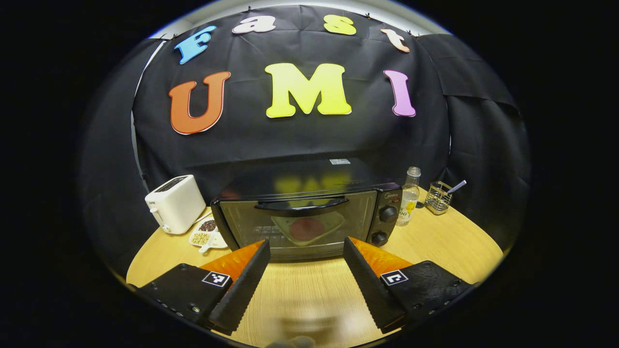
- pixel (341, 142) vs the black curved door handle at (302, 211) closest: the black curved door handle at (302, 211)
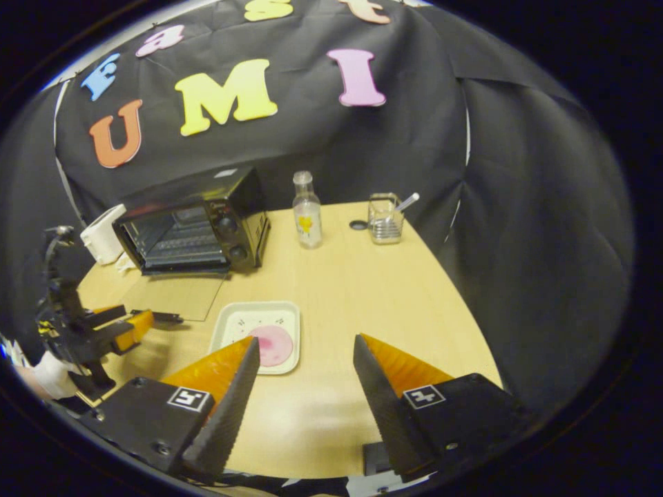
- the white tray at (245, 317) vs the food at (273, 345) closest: the food
